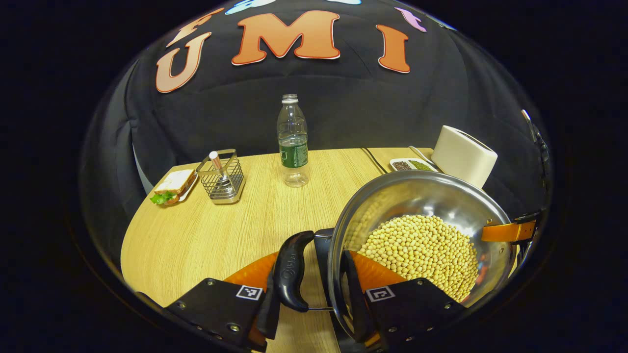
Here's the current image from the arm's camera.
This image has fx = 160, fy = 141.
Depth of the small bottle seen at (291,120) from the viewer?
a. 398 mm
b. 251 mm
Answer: b
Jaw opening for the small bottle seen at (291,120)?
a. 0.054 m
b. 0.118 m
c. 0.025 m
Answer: a
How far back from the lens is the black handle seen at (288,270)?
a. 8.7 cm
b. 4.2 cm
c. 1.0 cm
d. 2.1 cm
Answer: a
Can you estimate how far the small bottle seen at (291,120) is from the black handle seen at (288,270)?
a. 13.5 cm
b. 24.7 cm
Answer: b
